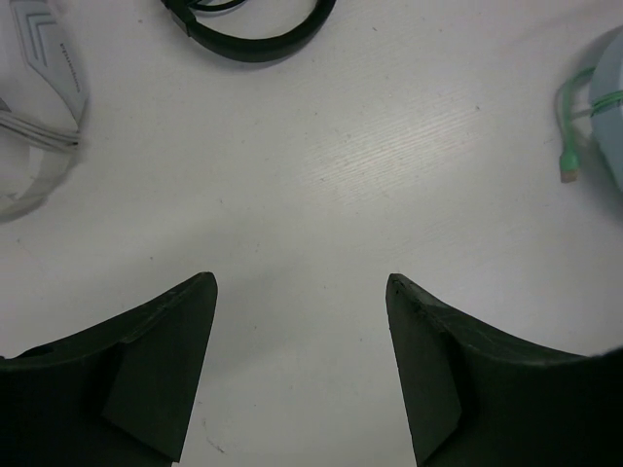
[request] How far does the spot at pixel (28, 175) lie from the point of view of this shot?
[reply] 0.302 meters
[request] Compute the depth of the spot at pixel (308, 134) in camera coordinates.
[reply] 0.368 meters
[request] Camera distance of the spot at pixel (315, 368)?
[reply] 0.386 meters
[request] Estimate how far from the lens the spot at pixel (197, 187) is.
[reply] 0.365 meters
